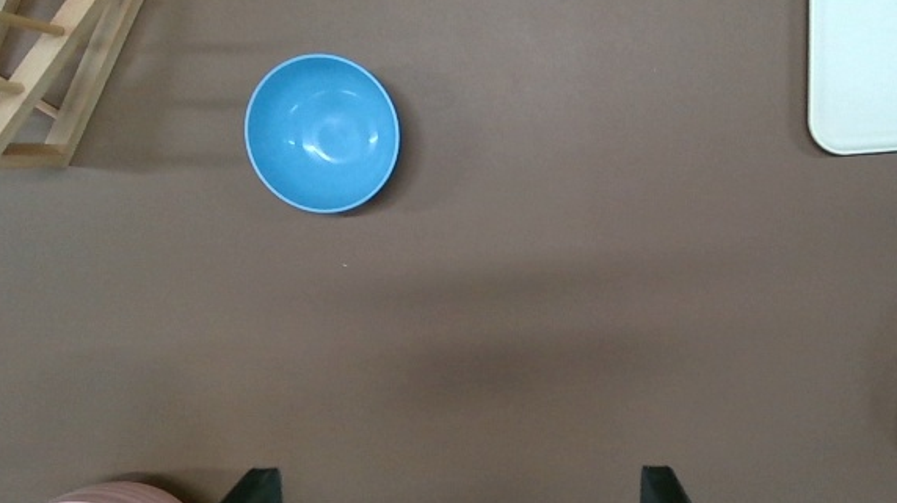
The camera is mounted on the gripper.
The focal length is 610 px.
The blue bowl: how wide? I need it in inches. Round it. 5 inches
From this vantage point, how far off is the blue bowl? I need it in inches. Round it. 22 inches
